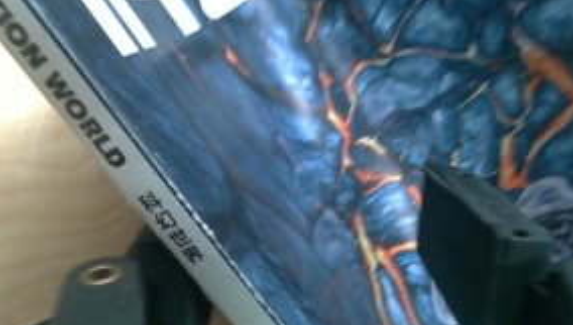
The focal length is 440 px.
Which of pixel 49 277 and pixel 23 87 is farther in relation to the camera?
pixel 23 87

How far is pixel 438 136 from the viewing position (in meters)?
0.124

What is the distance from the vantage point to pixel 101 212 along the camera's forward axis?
16.2cm

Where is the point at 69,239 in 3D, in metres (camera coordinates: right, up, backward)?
(-0.075, -0.026, -0.148)

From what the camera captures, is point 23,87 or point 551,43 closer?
point 551,43

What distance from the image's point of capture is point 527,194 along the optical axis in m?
0.128

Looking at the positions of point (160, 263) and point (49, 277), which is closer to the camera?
point (160, 263)

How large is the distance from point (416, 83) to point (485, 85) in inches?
0.75

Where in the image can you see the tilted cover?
[305, 132]

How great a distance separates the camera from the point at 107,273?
0.065 metres

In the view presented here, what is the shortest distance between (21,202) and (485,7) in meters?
0.158

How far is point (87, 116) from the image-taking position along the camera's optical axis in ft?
0.203

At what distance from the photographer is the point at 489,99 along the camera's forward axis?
0.417ft

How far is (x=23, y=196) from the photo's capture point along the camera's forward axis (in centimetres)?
15.0

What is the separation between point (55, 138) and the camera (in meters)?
0.176

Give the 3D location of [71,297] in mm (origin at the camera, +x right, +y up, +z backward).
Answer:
(-30, -19, -60)

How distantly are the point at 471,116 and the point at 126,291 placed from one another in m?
0.107
